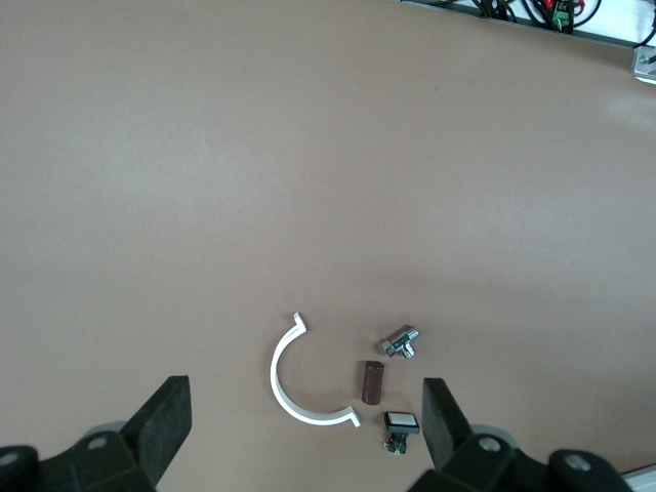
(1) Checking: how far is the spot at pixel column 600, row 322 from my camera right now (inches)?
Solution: 25.5
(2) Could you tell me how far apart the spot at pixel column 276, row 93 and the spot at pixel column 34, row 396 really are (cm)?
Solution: 58.5
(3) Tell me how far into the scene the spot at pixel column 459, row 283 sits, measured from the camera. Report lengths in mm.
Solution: 627
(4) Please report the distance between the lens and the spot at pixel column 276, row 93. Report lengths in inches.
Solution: 23.1
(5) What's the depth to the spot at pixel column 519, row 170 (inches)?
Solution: 24.4
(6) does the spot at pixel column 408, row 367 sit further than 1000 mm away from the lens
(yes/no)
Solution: No.
